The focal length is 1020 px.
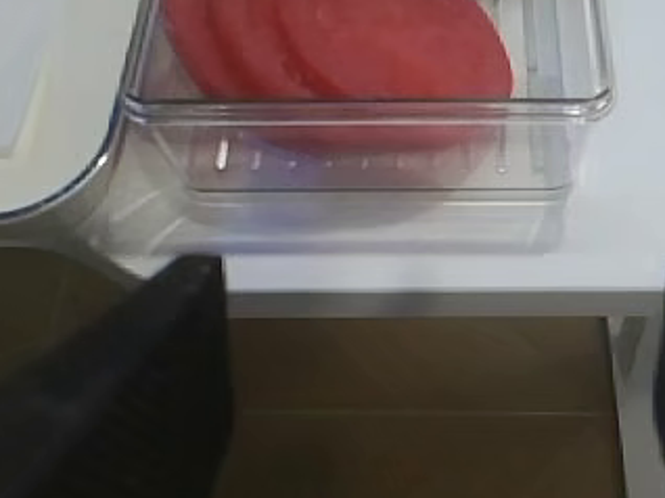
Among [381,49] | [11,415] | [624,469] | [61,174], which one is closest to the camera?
[11,415]

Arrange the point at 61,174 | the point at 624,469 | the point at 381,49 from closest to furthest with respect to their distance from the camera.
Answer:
the point at 381,49, the point at 61,174, the point at 624,469

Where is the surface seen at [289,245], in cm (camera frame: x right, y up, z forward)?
(-1.3, 0.1, 31.0)

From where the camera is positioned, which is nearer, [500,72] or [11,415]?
[11,415]

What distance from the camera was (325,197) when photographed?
0.315 metres

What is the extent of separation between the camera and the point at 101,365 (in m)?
0.094

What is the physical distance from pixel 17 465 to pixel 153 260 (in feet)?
0.778

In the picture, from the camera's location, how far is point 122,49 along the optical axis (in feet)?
1.150

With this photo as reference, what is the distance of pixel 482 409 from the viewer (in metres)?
1.148

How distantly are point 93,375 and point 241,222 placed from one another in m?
0.224

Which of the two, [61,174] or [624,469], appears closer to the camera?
[61,174]

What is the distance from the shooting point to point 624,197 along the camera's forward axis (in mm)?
307

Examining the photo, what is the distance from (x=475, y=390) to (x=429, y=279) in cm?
88.2

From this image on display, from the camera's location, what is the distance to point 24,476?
75 millimetres

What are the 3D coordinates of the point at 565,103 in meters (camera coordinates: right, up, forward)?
(0.061, 0.038, 0.263)

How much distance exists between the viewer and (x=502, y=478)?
111.0 centimetres

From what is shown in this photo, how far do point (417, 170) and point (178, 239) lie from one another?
0.074 metres

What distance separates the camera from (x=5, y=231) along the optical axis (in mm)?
296

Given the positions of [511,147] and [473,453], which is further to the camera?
[473,453]

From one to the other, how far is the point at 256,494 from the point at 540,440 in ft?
1.006

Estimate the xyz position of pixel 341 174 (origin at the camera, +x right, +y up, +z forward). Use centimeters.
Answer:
(0.3, 2.2, 30.5)

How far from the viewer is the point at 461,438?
1135 millimetres

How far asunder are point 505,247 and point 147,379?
0.216 m
